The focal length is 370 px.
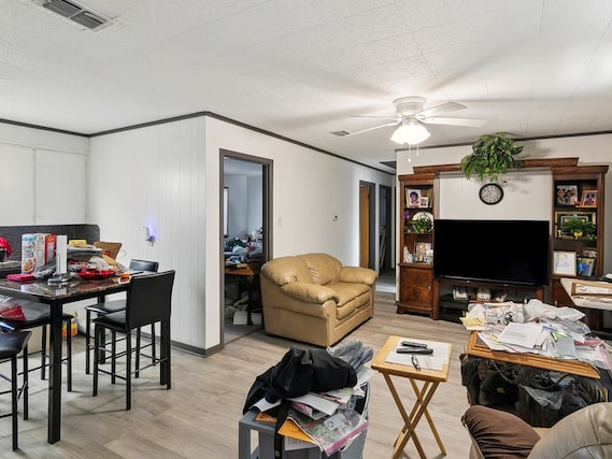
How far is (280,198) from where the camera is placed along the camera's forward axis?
4961 mm

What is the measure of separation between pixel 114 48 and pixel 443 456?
3.28 m

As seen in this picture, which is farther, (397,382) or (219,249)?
(219,249)

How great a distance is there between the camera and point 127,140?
4.57 m

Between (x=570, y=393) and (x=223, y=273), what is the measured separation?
10.4ft

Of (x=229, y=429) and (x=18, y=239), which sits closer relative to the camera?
(x=229, y=429)

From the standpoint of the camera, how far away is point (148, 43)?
2333 mm

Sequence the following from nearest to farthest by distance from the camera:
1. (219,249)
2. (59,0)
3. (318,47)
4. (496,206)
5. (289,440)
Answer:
(289,440)
(59,0)
(318,47)
(219,249)
(496,206)

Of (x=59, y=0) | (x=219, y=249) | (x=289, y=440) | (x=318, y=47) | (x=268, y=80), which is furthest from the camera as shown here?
(x=219, y=249)

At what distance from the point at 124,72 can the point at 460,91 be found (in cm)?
275

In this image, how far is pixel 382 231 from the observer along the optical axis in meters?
9.21

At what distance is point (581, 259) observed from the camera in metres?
4.52

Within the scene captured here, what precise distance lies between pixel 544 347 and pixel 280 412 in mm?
1573

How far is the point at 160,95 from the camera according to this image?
132 inches

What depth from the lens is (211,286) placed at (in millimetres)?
3908

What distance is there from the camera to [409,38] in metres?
2.26

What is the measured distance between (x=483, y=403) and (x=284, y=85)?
277 cm

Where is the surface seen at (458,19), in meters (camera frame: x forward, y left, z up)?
(2.04, -0.84, 1.16)

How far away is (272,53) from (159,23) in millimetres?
720

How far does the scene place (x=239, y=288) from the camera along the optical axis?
556 centimetres

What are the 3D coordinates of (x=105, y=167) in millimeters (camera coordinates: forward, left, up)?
(4828, 2608, 814)

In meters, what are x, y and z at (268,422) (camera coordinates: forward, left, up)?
(1.41, 0.14, -0.74)

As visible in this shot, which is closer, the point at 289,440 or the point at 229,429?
the point at 289,440
